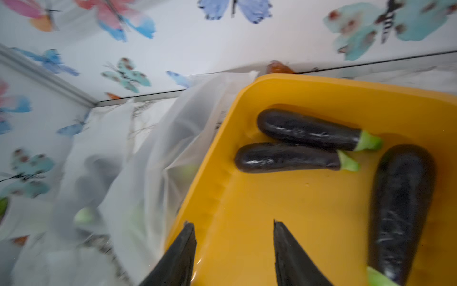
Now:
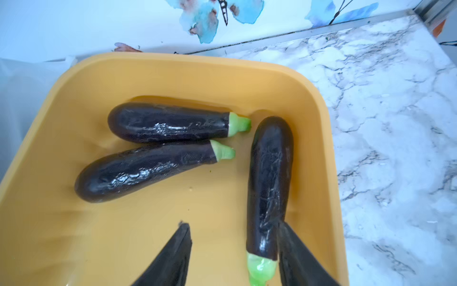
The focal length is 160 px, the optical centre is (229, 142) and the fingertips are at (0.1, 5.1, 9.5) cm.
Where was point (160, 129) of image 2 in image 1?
[296, 132]
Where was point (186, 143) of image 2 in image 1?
[316, 147]
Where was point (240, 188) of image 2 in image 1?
[360, 200]
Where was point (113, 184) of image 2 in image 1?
[260, 163]
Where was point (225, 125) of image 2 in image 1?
[354, 140]
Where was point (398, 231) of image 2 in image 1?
out of view
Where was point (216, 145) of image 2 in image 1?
[342, 155]
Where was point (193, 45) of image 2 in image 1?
[335, 62]
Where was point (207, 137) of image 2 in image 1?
[333, 147]
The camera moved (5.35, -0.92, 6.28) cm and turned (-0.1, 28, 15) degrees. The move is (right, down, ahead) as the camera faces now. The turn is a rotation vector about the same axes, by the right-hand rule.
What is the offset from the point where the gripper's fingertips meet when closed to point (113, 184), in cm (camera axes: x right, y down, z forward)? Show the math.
Match in image 1: (260, 163)
Lens distortion: small
Without the rotation = (260, 163) rotated by (0.1, -28, -15) degrees = (185, 165)
Disparity in x = 185 − 113 = 72 px
Pixels from centre = 185 − 229 = -44 px
Depth = (focal length × move right − pixels from centre × move ahead) ÷ disparity = (160 × 5.35 − (-44) × 6.28) ÷ 72 = (856 − (-276.32)) ÷ 72 = 1132.32 ÷ 72 = 15.7 cm
Right of the camera ≈ -11.4 cm
Down from the camera ≈ 3.9 cm
Offset = (right, down, depth) − fingertips = (-11.4, 3.9, 15.7) − (0.1, 5.1, 9.5) = (-11.5, -1.2, 6.2) cm
Is that point where the fingertips would close? no
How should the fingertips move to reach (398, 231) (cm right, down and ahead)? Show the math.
Match in image 1: out of view, so can't triangulate
Depth ≈ 16.9 cm
Right of the camera ≈ 17.9 cm
Down from the camera ≈ 8.9 cm
Offset = (right, down, depth) − fingertips = (17.9, 8.9, 16.9) − (0.1, 5.1, 9.5) = (17.8, 3.8, 7.4) cm
Is that point where the fingertips would close? no
